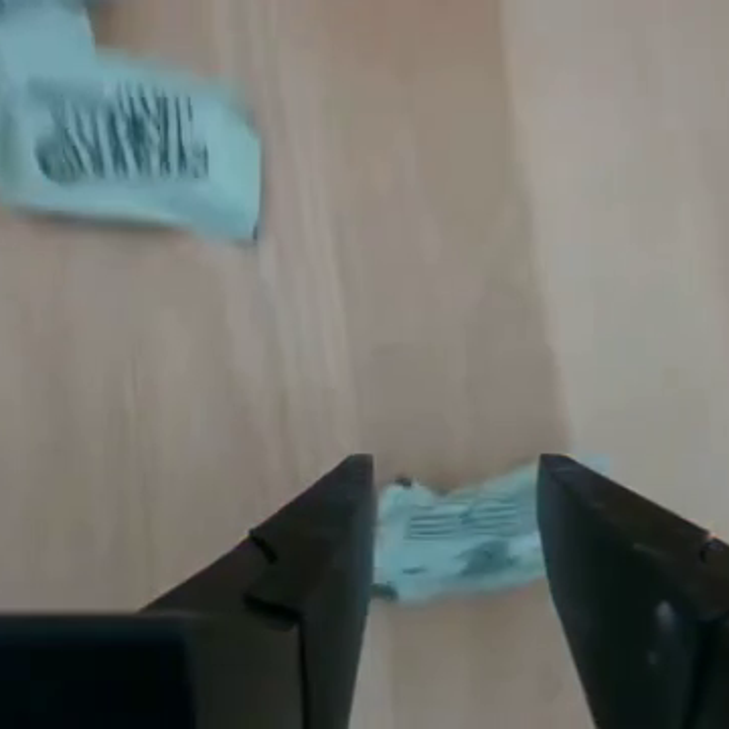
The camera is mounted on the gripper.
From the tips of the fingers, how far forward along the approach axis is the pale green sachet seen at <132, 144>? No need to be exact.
5 centimeters
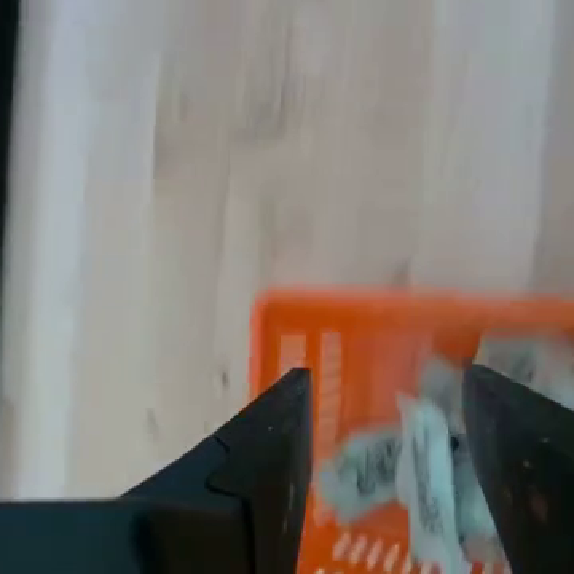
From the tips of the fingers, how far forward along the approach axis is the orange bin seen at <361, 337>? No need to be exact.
10 centimeters
